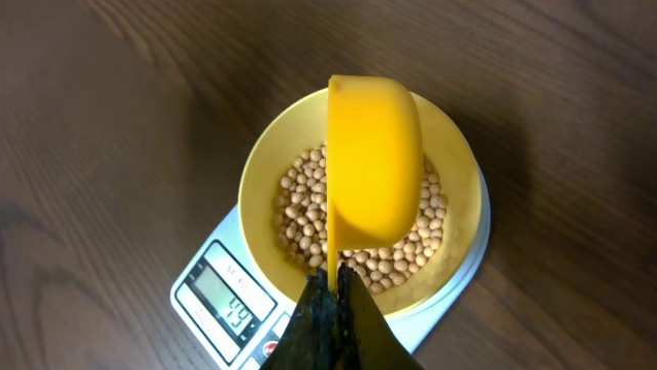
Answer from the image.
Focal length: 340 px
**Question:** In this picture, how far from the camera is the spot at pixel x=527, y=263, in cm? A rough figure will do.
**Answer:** Close to 21cm.

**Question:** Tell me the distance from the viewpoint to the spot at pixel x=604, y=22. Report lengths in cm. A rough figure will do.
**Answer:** 24cm.

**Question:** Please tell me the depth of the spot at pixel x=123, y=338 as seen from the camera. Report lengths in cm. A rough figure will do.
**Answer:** I'd estimate 26cm.

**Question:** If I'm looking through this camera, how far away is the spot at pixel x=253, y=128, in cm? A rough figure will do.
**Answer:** 29cm, roughly.

